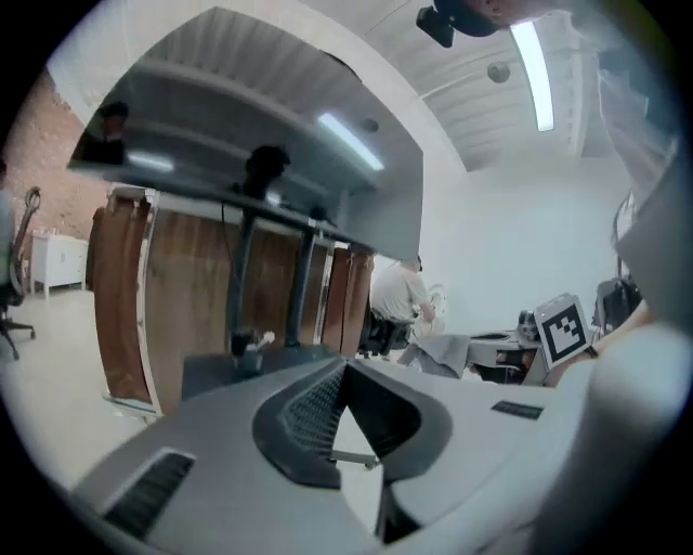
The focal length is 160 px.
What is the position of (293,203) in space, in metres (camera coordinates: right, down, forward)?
(-0.133, -0.183, 0.382)

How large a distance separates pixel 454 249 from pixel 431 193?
1.14 m

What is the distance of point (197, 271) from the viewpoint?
481 millimetres

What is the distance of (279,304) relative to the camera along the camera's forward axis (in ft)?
2.15

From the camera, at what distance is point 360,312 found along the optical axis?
920 mm

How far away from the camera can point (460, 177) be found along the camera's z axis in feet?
7.09

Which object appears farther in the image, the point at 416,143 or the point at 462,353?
the point at 416,143

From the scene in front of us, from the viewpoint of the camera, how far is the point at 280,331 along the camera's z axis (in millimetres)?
664

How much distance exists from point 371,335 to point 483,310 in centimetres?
171.3

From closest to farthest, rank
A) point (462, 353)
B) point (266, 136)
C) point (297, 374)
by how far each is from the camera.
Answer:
point (297, 374), point (462, 353), point (266, 136)

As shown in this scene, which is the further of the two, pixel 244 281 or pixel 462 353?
pixel 244 281

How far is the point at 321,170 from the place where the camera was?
0.42 m

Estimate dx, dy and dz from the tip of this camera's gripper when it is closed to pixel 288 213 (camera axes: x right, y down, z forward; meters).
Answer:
(-0.151, -0.208, 0.265)

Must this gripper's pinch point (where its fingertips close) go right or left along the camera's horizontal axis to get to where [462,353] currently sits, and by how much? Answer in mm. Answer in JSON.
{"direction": "right", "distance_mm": 155}

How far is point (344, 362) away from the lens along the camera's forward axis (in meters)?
0.10

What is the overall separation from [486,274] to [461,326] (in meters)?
0.80

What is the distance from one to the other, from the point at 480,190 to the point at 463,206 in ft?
1.24

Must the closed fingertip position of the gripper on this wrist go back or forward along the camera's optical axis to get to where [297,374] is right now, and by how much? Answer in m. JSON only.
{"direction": "back", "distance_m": 0.026}

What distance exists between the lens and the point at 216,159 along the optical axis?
251 mm

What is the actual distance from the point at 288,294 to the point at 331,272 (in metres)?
0.23

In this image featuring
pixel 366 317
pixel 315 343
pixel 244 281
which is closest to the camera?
pixel 244 281

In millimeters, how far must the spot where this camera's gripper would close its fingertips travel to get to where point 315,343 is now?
699

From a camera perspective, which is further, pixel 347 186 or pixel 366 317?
pixel 366 317

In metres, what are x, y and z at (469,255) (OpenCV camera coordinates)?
(1.765, -0.295, 2.013)

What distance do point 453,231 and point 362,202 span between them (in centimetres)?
236.2

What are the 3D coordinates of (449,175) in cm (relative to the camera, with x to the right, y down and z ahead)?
(180.8, -176.4, 230.6)

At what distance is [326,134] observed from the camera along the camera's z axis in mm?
408
